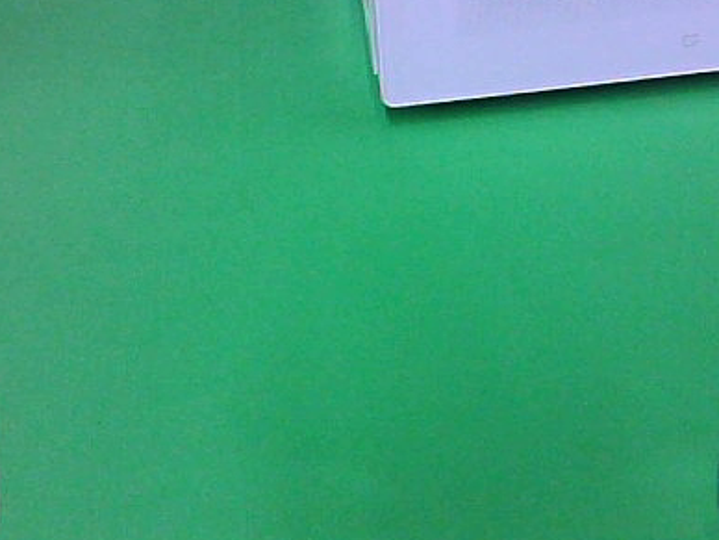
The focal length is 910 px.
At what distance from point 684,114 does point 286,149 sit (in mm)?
235

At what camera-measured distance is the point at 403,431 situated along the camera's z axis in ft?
1.365

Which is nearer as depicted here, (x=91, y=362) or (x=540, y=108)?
(x=91, y=362)

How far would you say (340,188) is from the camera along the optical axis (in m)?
0.517

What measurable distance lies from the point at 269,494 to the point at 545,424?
12.5cm

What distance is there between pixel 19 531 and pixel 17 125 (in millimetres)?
276

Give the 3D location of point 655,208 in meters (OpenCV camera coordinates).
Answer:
(0.158, -0.033, 0.488)

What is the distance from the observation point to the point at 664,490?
38.9cm

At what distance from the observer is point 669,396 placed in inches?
16.40

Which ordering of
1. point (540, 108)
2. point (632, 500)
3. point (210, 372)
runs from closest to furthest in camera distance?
point (632, 500) → point (210, 372) → point (540, 108)

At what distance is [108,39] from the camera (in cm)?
62.8

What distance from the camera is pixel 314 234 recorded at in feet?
1.628

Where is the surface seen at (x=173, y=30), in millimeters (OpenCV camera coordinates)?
(-130, -167, 629)

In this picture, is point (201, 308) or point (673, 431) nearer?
point (673, 431)

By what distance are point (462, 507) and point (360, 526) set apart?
0.142 ft

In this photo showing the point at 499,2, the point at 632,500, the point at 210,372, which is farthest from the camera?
the point at 499,2

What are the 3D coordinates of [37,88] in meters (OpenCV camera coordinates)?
(-0.212, -0.120, 0.600)

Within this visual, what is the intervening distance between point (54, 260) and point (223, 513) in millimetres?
183

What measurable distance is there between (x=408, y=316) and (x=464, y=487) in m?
0.093

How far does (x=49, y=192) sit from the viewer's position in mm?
536

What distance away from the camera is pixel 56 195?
0.533 m

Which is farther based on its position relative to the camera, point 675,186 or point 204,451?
point 675,186

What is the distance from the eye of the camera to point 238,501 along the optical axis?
40.2 cm
